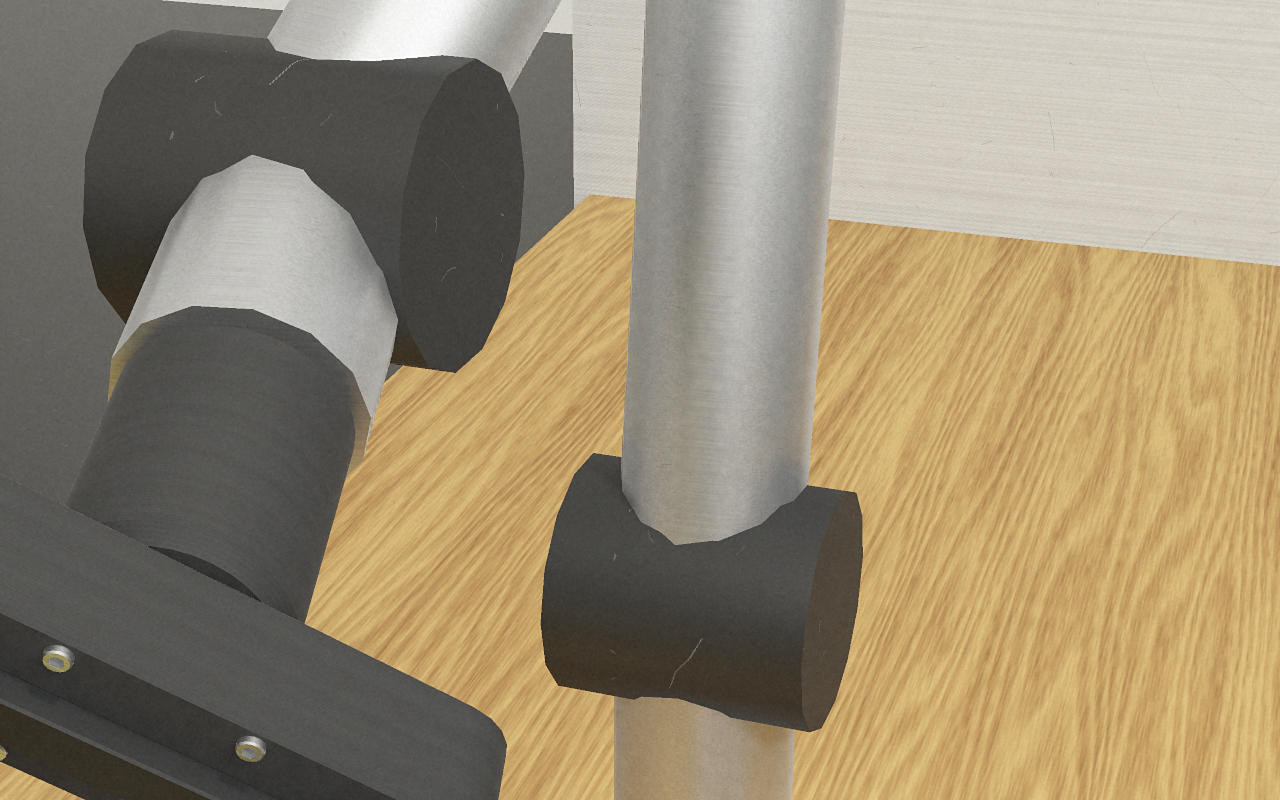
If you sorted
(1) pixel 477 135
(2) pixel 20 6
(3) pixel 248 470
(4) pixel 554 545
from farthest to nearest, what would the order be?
(2) pixel 20 6
(4) pixel 554 545
(1) pixel 477 135
(3) pixel 248 470

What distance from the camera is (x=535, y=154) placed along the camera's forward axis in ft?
13.07

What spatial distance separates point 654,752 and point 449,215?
203 mm

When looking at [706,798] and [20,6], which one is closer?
[706,798]

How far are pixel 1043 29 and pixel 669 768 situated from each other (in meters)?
0.88

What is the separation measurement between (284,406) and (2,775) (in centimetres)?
51.0

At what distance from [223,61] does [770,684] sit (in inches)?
8.65

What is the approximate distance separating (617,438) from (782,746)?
1.776ft

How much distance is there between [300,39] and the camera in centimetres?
45.7

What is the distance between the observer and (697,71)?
1.771 feet

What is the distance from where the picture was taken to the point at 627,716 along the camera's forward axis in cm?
60.2

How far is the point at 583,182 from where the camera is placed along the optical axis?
151.1 cm

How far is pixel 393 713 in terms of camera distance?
14.45 inches

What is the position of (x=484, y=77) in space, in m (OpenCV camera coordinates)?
(-0.033, -0.068, 0.460)

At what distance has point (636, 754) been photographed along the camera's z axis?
1.975 feet

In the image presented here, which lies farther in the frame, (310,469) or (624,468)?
(624,468)

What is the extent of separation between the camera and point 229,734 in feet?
1.15

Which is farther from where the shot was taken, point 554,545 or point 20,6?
point 20,6

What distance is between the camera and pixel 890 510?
106.1 centimetres

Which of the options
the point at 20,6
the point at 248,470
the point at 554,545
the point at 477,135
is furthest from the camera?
the point at 20,6

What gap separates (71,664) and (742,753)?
28.5 centimetres

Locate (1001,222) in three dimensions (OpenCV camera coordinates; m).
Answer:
(0.238, -0.117, 1.430)

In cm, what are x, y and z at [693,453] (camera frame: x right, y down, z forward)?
(1.4, 1.4, 56.5)
